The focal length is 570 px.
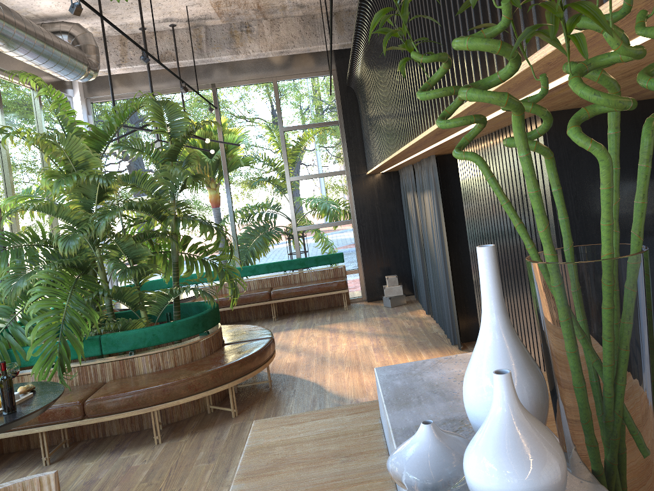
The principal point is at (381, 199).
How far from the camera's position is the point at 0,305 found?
4.85 meters

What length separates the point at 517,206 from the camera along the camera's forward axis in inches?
142

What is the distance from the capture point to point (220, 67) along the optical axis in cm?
900

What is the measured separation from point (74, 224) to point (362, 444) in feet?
15.5

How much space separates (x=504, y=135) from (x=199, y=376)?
9.91 feet

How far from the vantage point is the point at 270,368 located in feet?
20.0

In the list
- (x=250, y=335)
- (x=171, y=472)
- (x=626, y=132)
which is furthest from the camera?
(x=250, y=335)

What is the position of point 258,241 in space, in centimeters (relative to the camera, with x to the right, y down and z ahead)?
(-197, 68, 916)

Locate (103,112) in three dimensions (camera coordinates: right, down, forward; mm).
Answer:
(-4382, -1374, 8936)

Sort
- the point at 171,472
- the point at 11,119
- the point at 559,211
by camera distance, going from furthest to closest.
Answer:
1. the point at 11,119
2. the point at 171,472
3. the point at 559,211

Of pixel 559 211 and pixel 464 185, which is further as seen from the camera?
pixel 464 185

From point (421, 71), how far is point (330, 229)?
235 inches

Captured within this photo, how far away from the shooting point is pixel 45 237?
5351 mm

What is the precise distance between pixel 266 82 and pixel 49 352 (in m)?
5.73

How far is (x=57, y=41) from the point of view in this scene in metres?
5.97

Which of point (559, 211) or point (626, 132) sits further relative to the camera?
point (626, 132)

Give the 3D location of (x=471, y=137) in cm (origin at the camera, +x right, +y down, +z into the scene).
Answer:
(18, -12, 111)

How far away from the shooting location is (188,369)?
4715 mm

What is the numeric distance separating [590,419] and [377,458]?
27.6 inches

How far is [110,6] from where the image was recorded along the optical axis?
276 inches

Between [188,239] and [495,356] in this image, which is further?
[188,239]

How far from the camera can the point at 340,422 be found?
1.71 metres

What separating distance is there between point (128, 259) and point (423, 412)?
4684mm
